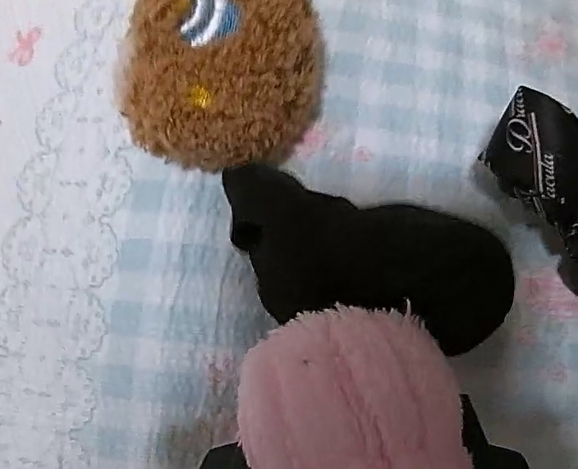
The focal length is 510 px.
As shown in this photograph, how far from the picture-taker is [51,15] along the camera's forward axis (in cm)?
13.9

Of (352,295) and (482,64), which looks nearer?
(352,295)

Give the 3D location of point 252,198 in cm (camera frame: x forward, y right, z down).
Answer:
(12.0, -0.9, -0.9)

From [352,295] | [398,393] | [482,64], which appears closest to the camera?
[398,393]

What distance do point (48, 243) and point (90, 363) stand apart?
0.03 metres

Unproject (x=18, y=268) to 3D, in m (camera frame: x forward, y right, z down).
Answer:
(0.118, -0.071, 0.007)

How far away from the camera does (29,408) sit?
10.9 centimetres

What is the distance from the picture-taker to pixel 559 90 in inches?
5.38

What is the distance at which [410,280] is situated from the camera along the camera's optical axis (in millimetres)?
113

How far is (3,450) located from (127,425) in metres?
0.04

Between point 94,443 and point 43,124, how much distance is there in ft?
0.28

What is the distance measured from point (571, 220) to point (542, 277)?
0.02 m

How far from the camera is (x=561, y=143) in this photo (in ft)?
0.38

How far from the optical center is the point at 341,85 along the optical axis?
0.13 m

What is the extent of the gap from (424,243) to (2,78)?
0.13 m

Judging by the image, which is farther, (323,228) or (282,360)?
(323,228)

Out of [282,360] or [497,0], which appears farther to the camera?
[497,0]

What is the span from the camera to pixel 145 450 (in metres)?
0.11

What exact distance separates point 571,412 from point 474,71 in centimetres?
10.2

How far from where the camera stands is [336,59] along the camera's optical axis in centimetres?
13.4

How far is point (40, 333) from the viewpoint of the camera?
0.11 metres

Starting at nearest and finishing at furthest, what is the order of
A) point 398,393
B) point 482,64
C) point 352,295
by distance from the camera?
point 398,393, point 352,295, point 482,64

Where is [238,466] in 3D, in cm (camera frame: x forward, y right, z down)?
(8.3, -1.0, 4.1)
